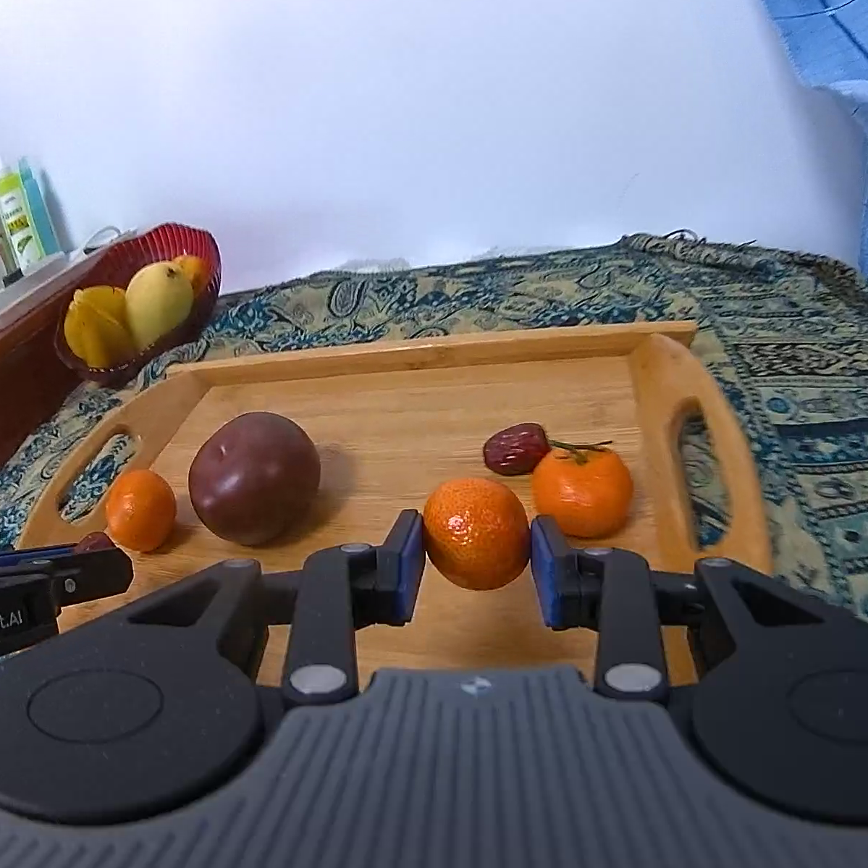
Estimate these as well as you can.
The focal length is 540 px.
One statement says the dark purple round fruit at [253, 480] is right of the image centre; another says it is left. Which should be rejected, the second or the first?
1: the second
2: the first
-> 2: the first
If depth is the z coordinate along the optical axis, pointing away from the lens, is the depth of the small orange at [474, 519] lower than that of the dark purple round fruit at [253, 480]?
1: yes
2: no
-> 1: yes
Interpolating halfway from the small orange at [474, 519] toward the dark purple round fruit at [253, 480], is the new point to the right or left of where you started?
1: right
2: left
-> 2: left
